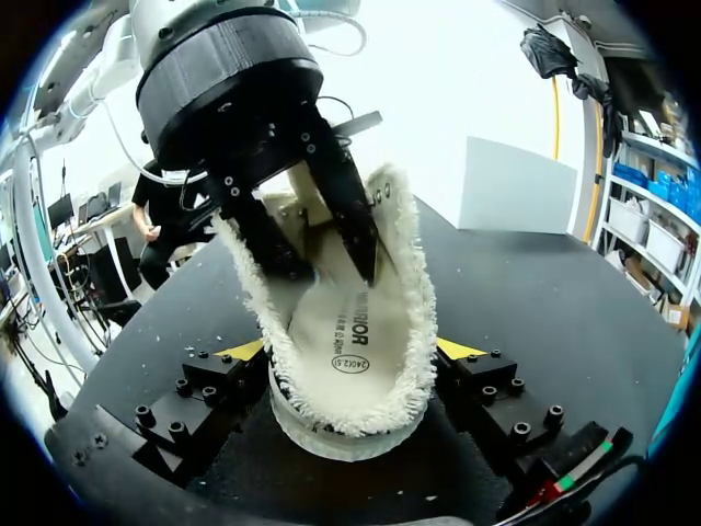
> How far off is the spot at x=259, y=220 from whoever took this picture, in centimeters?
approx. 12.0 centimeters
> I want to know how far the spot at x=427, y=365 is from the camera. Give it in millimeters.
approx. 74 millimeters
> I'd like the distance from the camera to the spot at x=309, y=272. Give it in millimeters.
approx. 148 millimeters
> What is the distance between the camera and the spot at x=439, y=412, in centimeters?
approx. 9.2 centimeters
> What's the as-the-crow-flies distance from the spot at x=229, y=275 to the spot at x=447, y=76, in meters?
approx. 1.322 meters
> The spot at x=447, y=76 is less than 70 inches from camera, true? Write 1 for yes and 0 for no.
1
